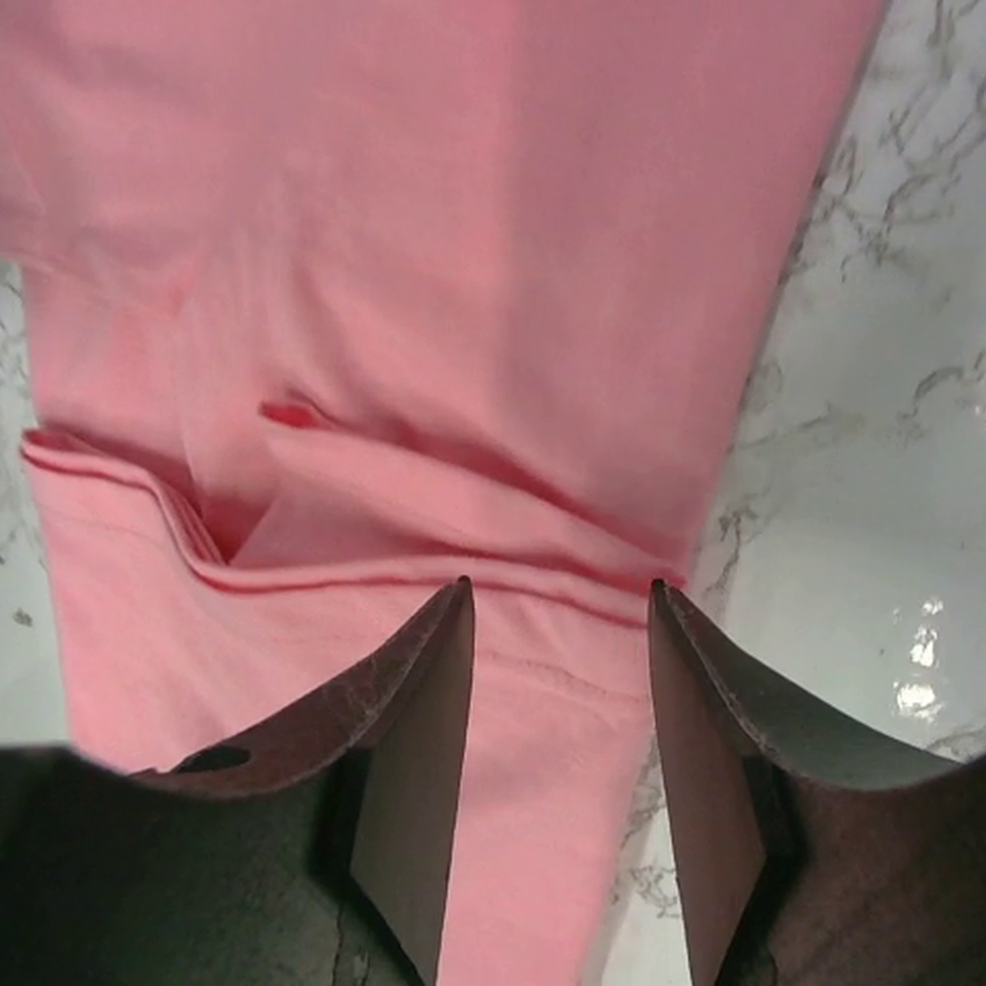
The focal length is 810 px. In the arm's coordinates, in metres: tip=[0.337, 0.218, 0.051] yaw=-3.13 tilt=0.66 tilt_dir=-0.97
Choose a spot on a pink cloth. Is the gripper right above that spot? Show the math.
Pink cloth: at (401, 282)
Going straight down, the gripper lands at: (610, 552)
Offset right in the image ≈ -0.048 m
Offset up in the image ≈ 0.055 m
Image right, in the arm's axes = (cos(yaw), sin(yaw)) = (cos(-3.13), sin(-3.13)) = (-1.000, -0.012)
Image up, in the arm's axes = (-sin(yaw), cos(yaw)) = (0.012, -1.000)
Move = offset right × image right + offset up × image up = -0.048 × (-1.000, -0.012) + 0.055 × (0.012, -1.000) = (0.049, -0.054) m
Goal = tip + move = (0.337, 0.218) + (0.049, -0.054) = (0.386, 0.164) m
Distance to move = √(0.049² + (-0.054)²) = 0.073 m
Lined up (within 0.02 m)? 0.073 ≥ 0.02, so no
